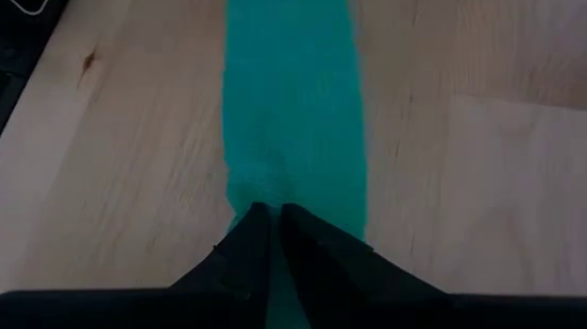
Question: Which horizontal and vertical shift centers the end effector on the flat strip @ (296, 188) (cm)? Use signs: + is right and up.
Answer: 0.3, 1.3

